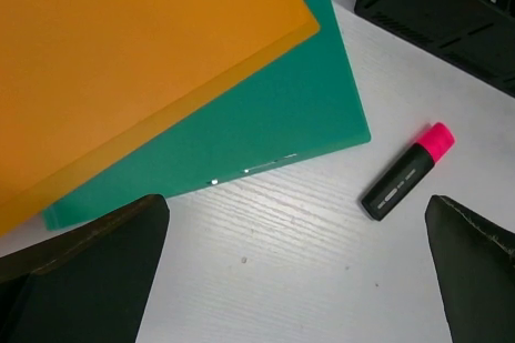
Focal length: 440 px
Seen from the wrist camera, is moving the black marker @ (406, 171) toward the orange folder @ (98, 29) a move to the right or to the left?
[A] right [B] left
[B]
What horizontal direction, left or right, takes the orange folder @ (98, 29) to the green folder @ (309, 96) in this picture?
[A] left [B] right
[B]
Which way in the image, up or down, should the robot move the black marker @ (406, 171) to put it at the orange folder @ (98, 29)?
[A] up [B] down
[A]
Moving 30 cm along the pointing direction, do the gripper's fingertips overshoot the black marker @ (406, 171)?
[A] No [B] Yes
[B]
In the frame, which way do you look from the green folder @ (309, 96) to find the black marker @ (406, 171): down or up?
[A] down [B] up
[A]
